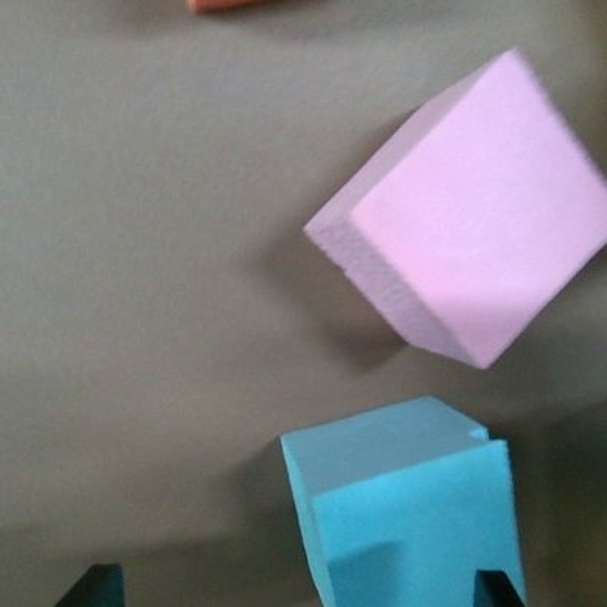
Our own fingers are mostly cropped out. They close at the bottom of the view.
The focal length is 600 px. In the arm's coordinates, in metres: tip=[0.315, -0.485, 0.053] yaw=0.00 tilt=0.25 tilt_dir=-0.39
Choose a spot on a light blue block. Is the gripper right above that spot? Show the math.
Light blue block: pixel (401, 538)
Spot straight below the gripper: (269, 509)
Error right in the picture ≈ 0.033 m
Error up in the picture ≈ 0.010 m (measured in the arm's xy plane; from this camera angle, the point appears below the landing spot)
Picture right, in the arm's axes = (cos(yaw), sin(yaw)) = (cos(0.00), sin(0.00)) = (1.000, 0.000)
Picture up, in the arm's axes = (-sin(yaw), cos(yaw)) = (0.000, 1.000)
Move = error right × picture right + error up × picture up = 0.033 × (1.000, 0.000) + 0.010 × (0.000, 1.000) = (0.033, 0.010) m
Goal = tip + move = (0.315, -0.485) + (0.033, 0.010) = (0.348, -0.475) m
Distance to move = √(0.033² + 0.010²) = 0.034 m
Lined up (within 0.02 m)? 0.034 ≥ 0.02, so no
